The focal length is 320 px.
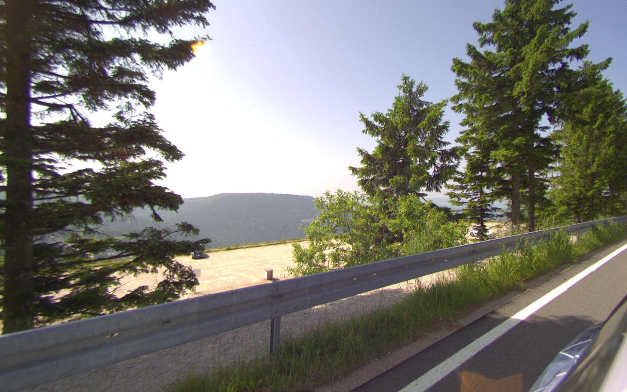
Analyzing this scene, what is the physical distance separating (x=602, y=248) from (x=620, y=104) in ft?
92.4

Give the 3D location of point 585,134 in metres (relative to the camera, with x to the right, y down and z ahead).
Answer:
(24.25, -4.86, 28.47)

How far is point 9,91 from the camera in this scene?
5.11 meters

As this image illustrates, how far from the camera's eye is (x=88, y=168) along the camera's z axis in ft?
25.9

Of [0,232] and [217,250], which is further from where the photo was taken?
[217,250]

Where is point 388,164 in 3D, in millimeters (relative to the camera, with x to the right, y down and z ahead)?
(2958, -997, 12100)

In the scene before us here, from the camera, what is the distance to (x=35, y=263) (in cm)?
635

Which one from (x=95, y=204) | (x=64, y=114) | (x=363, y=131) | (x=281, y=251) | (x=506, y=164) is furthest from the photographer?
(x=281, y=251)

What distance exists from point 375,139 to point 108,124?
8.31 m

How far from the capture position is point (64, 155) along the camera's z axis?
21.0ft

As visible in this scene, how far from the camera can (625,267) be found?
699 centimetres

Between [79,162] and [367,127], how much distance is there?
907 cm

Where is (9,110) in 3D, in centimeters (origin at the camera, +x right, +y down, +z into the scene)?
(-473, -124, 511)

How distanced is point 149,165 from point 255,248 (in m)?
42.8

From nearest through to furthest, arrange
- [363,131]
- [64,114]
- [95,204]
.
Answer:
[95,204], [64,114], [363,131]

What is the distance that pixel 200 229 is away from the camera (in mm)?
6940

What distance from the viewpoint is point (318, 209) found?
8323mm

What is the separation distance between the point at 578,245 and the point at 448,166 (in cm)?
443

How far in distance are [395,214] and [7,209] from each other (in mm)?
9074

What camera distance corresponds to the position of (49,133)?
560 centimetres

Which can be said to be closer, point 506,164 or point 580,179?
point 506,164

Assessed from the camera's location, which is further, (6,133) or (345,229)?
(345,229)

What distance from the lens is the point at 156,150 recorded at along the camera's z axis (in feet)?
19.7
